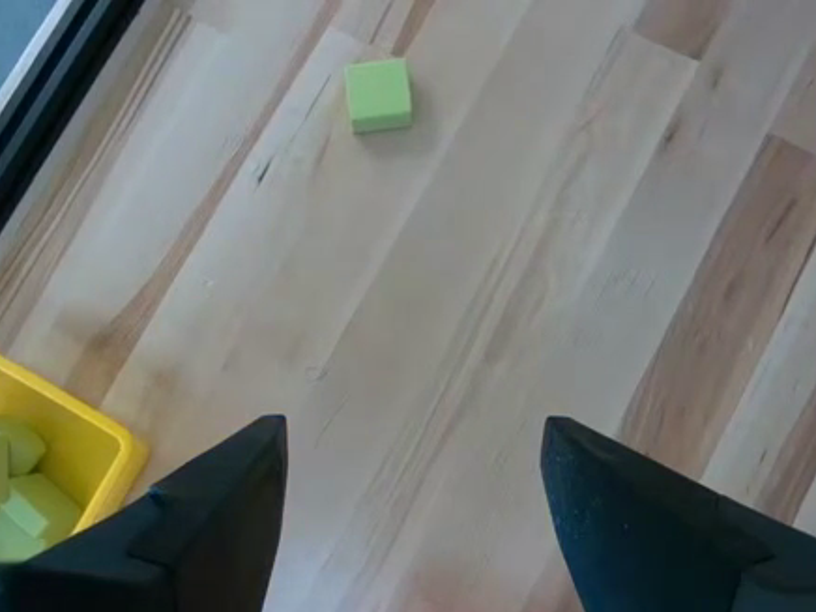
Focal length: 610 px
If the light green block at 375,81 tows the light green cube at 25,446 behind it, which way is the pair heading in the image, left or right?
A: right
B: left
A: right
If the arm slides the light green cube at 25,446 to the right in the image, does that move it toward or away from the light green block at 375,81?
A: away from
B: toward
B: toward
